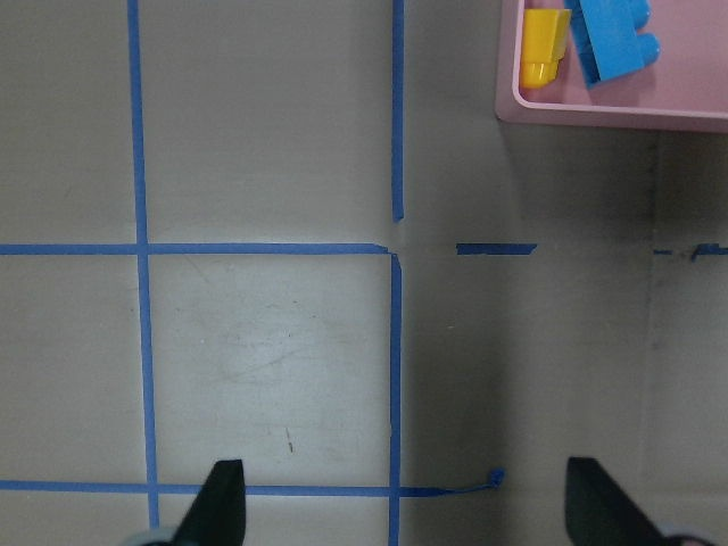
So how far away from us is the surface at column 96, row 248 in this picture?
503 mm
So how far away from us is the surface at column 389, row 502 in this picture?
524 mm
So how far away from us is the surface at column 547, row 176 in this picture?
485 mm
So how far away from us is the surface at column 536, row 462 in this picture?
515 mm
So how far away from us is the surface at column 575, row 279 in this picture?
494 mm
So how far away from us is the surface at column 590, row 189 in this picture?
485 mm
